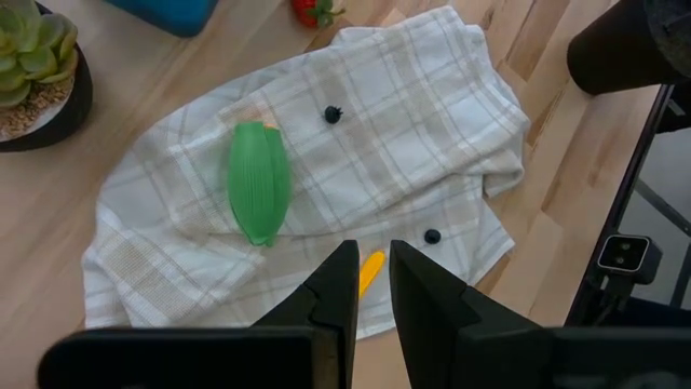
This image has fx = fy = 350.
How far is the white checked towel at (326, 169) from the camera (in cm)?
30.8
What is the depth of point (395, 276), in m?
0.095
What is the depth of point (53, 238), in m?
0.251
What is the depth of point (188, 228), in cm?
26.0
